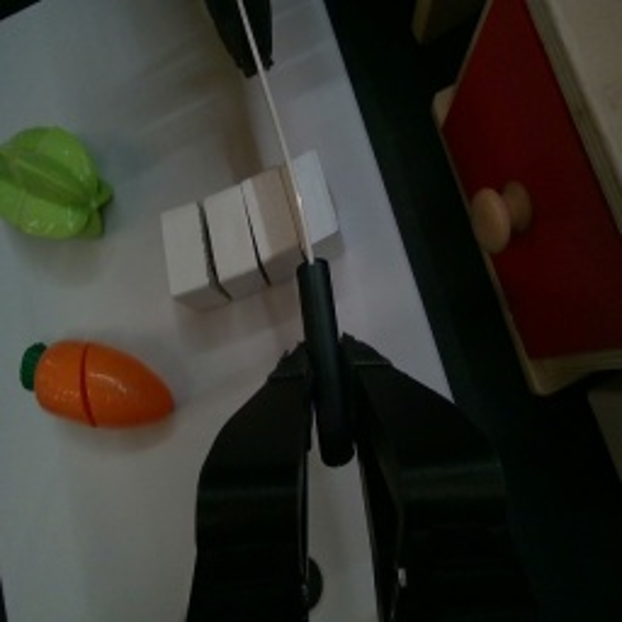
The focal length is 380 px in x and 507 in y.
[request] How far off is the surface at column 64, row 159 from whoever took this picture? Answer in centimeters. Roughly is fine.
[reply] 25cm, roughly.
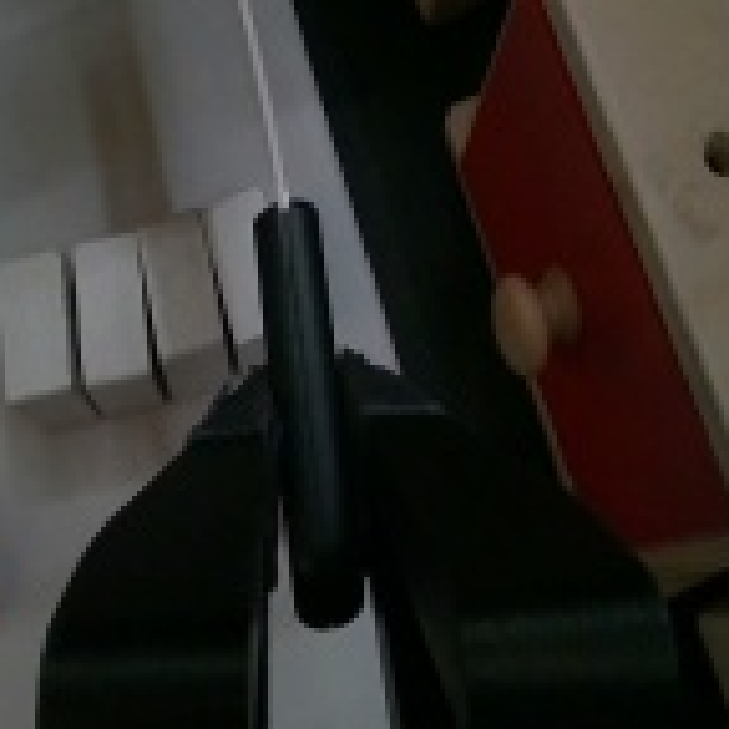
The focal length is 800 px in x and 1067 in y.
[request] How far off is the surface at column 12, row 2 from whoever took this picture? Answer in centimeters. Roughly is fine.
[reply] 35cm, roughly.
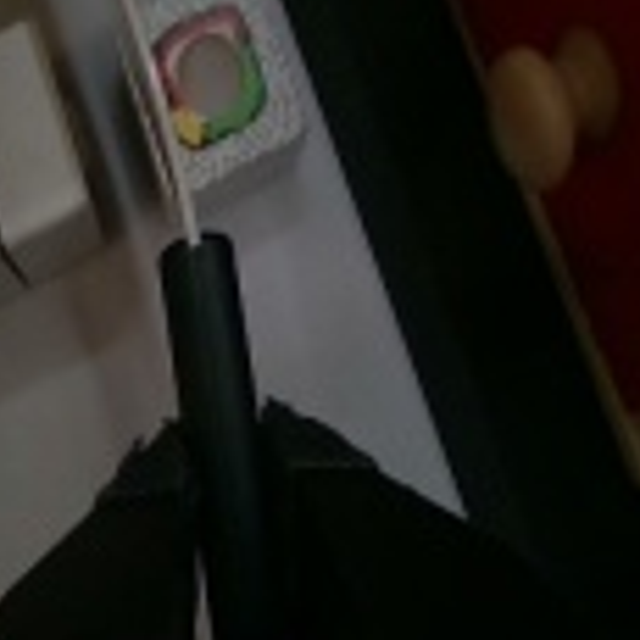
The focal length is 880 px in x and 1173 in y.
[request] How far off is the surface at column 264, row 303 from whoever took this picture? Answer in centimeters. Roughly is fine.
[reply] 25cm, roughly.
